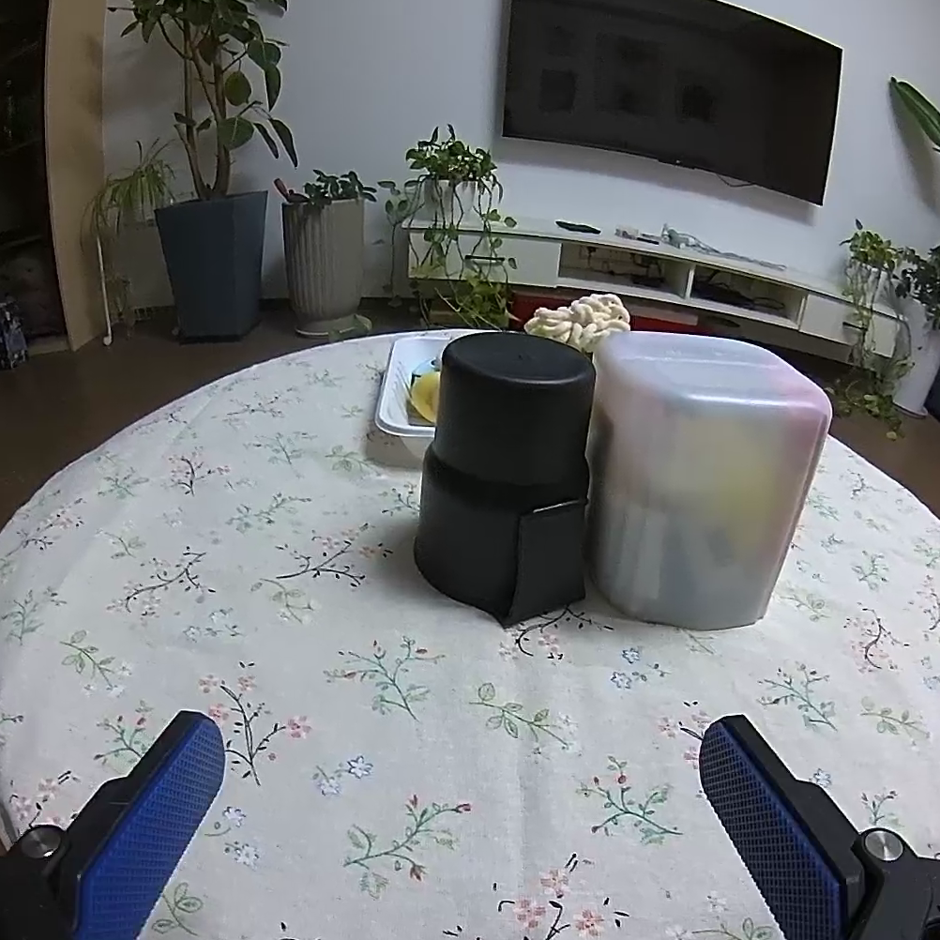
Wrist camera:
The black canister — how long is it (inches)? Answer in JSON.
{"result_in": 5}

What's the actual width across the black canister (inches)? Answer in JSON.
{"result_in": 3}

Find the distance between the translucent plastic container at pixel <705, 444> and the black canister at pixel <502, 473>. Give it in inches. Answer in JSON.
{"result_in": 3}

